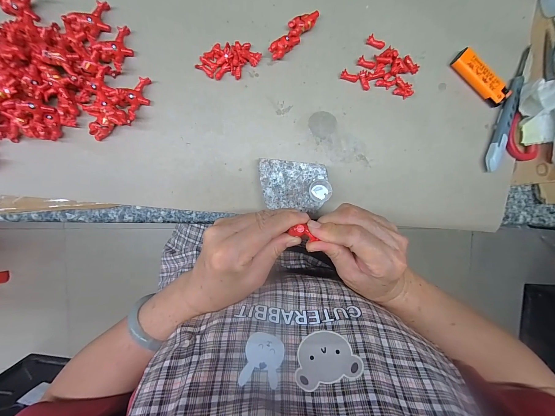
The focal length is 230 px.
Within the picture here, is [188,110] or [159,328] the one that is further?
[188,110]

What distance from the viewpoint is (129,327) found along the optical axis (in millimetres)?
230

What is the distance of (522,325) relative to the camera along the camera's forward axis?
115.4cm

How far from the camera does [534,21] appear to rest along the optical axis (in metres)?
0.30

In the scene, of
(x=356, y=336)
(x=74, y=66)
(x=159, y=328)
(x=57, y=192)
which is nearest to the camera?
(x=356, y=336)

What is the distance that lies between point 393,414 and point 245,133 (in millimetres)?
291

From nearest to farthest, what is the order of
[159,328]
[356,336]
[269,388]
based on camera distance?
[269,388] < [356,336] < [159,328]

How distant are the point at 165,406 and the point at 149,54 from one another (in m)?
0.35

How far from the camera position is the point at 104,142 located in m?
0.28

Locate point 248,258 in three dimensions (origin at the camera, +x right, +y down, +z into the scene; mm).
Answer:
(-23, 41, 188)

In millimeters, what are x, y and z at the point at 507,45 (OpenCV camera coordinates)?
(307, -217, 311)

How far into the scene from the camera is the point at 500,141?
0.29 metres

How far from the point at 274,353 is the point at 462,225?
0.985ft

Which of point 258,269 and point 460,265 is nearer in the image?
point 258,269

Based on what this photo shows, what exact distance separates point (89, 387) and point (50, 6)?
1.391 feet

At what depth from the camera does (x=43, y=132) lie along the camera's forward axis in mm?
263

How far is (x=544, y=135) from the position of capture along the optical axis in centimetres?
29.8

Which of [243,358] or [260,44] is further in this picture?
[260,44]

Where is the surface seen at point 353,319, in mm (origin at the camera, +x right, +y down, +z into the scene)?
(69, 100, 209)

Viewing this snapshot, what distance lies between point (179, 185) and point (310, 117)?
18.2cm

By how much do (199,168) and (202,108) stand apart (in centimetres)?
7.3

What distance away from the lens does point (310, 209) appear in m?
0.28

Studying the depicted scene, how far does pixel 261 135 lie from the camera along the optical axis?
0.29 m
